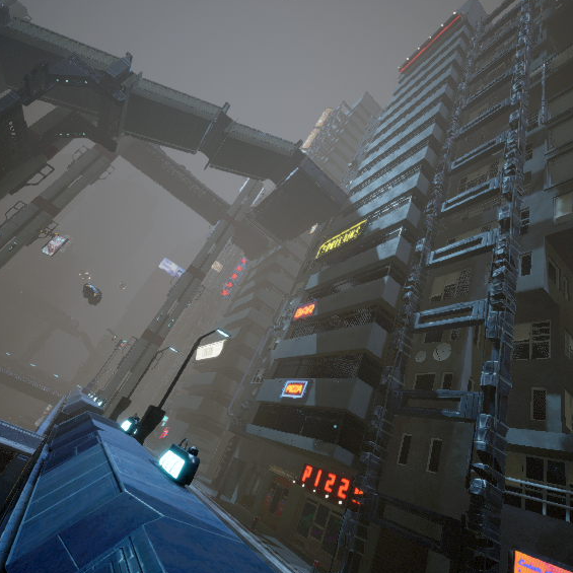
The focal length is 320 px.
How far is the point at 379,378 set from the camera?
15960mm

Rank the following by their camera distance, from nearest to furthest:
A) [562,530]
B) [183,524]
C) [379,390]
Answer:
[183,524]
[562,530]
[379,390]

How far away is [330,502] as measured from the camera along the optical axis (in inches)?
614

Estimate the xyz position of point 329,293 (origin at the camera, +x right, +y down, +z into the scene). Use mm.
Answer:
(3021, 497, 22536)

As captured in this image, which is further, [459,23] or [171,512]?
[459,23]

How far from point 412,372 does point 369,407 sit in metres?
3.22

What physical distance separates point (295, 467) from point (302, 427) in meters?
4.59

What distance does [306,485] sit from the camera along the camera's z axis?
16.5 metres

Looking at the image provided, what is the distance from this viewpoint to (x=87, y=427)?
8163 mm

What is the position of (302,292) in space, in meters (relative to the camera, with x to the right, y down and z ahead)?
(1.54, 0.56, 29.52)

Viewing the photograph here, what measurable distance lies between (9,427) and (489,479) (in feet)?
62.9

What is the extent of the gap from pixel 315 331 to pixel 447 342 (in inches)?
318

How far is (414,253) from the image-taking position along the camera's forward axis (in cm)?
1821

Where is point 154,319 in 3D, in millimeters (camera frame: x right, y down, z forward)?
(-14243, 3648, 35784)

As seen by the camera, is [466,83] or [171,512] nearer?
[171,512]

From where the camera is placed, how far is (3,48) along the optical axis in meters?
20.8

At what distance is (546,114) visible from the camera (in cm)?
1941

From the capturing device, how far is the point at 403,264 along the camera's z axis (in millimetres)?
18504

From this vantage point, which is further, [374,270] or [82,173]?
[82,173]

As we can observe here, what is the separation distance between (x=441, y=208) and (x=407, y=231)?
232cm

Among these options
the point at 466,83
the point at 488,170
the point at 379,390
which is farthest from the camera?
the point at 466,83

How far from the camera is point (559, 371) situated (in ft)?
40.3

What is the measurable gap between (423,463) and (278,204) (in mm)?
28271
